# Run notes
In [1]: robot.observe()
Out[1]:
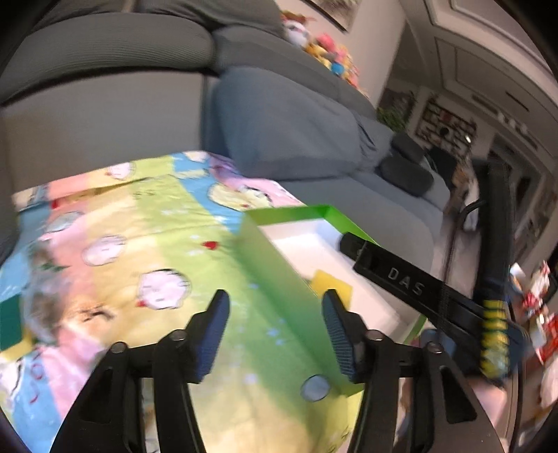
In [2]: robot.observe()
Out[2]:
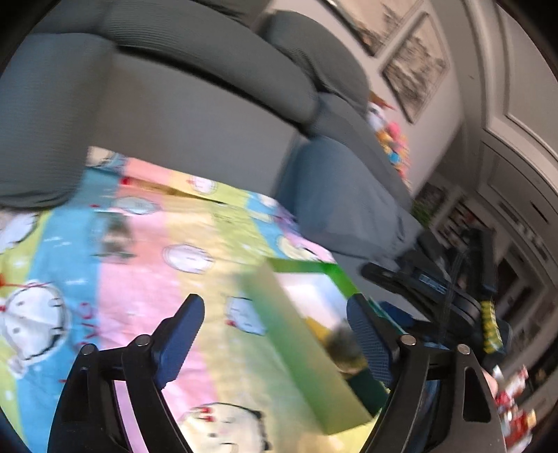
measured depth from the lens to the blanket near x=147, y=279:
0.260 meters
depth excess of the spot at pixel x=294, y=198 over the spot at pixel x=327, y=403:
0.553 meters
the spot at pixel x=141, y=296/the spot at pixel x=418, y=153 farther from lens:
The spot at pixel x=418, y=153
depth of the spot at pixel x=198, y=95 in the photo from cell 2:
0.442 meters
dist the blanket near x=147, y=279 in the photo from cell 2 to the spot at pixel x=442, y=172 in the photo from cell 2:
5.253 meters
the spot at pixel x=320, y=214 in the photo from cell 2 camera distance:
0.631 meters
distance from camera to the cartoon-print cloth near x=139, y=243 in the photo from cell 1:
0.300 meters
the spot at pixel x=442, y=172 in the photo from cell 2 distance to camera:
3.530 meters
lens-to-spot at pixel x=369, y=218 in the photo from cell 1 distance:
0.628 meters
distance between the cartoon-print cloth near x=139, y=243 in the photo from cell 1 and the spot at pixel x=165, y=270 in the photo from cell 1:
0.079 meters
